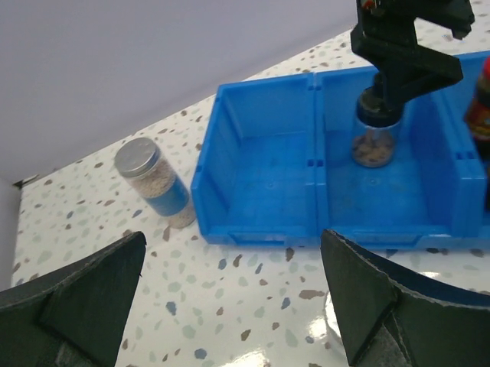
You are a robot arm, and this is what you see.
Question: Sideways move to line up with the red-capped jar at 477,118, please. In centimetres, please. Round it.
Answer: right: 29

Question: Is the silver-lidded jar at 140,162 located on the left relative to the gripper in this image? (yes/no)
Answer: yes

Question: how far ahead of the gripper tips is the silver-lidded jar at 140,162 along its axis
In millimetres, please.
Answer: 183

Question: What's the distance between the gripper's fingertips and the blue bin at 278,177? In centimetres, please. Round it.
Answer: 34

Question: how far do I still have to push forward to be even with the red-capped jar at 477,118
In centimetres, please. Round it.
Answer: 22

